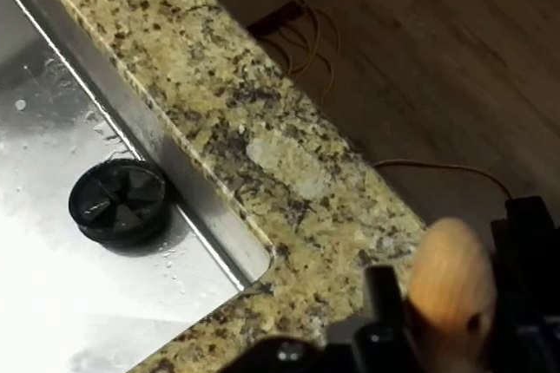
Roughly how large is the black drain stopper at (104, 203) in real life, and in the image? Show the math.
Actual size ≈ 8.4 cm
Endpoints: (68, 207), (166, 199)
Size in the image = sqrt((166 - 68)^2 + (207 - 199)^2) = 98 px
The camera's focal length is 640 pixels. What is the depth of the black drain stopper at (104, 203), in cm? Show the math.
Depth = focal length * actual size / size in the image = 640 * 8.4 / 98 = 54.9 cm
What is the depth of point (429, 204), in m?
1.387
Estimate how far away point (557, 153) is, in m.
1.439
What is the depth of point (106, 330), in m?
0.541
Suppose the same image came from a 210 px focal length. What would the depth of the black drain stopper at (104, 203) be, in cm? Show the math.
Depth = focal length * actual size / size in the image = 210 * 8.4 / 98 = 18.0 cm
